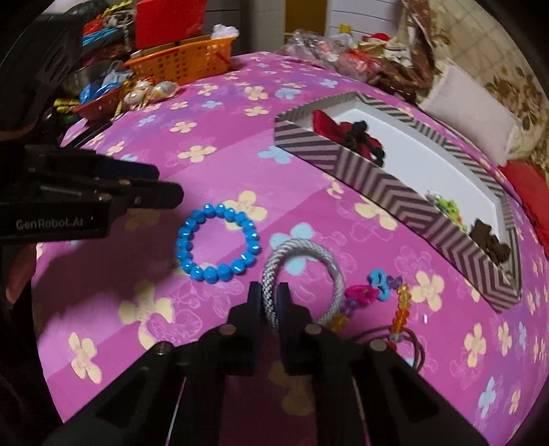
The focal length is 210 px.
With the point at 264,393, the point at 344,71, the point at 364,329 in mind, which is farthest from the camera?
the point at 344,71

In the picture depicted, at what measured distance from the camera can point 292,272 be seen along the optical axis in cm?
13.8

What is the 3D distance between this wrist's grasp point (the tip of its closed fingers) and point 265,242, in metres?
0.04

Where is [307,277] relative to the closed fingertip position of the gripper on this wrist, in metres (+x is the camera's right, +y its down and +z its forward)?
(0.027, -0.008, 0.007)

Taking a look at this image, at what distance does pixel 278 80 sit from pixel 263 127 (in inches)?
11.38

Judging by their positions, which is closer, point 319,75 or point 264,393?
point 264,393

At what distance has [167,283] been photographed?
13.2 cm

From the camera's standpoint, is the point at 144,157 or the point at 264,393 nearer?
the point at 264,393

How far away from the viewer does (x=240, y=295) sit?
0.424 ft

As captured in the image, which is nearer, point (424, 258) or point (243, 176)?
point (424, 258)

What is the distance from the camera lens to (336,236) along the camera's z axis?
6.08 inches

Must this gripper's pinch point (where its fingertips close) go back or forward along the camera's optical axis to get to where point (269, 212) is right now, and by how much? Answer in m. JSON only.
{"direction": "forward", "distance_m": 0.038}

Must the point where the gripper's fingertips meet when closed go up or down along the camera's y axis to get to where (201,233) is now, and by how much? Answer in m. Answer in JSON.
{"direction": "up", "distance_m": 0.037}

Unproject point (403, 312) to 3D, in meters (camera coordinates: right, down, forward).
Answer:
(0.094, 0.053, 0.112)

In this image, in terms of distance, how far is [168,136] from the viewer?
249mm

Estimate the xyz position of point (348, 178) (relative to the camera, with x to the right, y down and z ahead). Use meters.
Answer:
(0.077, -0.052, 0.179)

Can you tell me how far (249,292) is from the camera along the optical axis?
107mm

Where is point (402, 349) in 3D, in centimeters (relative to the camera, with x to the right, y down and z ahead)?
(9.3, 7.7, 10.3)

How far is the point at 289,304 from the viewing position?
0.09 metres

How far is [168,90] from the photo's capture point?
339 millimetres

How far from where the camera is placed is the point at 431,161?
0.23 meters

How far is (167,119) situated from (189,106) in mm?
56

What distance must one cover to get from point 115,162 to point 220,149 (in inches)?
4.85

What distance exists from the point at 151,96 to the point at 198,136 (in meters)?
0.25

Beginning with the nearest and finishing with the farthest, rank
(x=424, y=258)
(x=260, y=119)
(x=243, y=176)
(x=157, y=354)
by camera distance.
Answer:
(x=157, y=354) < (x=424, y=258) < (x=243, y=176) < (x=260, y=119)

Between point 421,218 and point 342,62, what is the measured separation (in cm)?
83.2

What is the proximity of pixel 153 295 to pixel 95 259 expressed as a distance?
7.7cm
